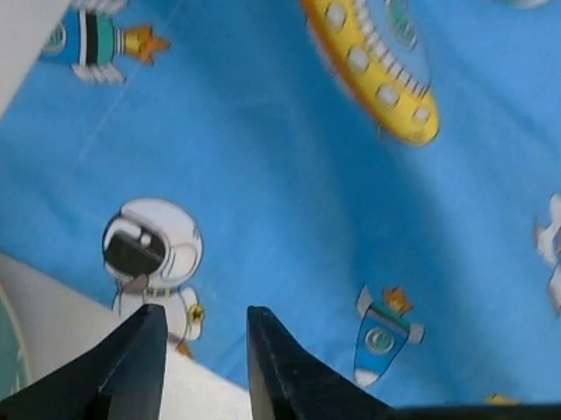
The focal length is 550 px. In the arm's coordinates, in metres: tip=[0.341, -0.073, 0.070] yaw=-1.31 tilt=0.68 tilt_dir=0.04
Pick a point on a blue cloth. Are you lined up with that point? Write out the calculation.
Blue cloth: at (458, 170)
Spot straight below the gripper: (182, 268)
Gap right in the picture ≈ 0.101 m
Gap up in the picture ≈ 0.033 m
Picture right, in the arm's axes = (cos(yaw), sin(yaw)) = (cos(-1.31), sin(-1.31)) = (0.258, -0.966)
Picture up, in the arm's axes = (-sin(yaw), cos(yaw)) = (0.966, 0.258)
Move = gap right × picture right + gap up × picture up = 0.101 × (0.258, -0.966) + 0.033 × (0.966, 0.258) = (0.058, -0.089) m
New position = tip + move = (0.341, -0.073) + (0.058, -0.089) = (0.399, -0.162) m
Distance to move = √(0.058² + (-0.089)²) = 0.106 m
Lined up (within 0.02 m)? 0.106 ≥ 0.02, so no
